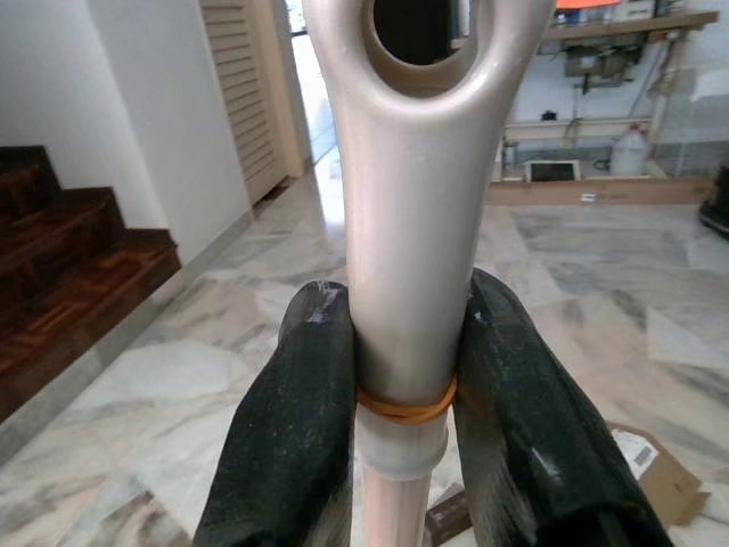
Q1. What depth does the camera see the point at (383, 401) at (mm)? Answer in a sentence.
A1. The depth is 86mm.

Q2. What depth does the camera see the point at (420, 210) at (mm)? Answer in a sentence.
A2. The depth is 65mm.

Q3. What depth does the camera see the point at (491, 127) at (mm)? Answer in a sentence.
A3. The depth is 62mm.

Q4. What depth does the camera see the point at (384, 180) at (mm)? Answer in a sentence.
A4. The depth is 64mm.

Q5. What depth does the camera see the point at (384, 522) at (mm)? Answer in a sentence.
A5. The depth is 125mm.

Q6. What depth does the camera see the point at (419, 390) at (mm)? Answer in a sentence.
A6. The depth is 84mm.

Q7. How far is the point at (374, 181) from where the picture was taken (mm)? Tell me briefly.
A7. 65mm or so.

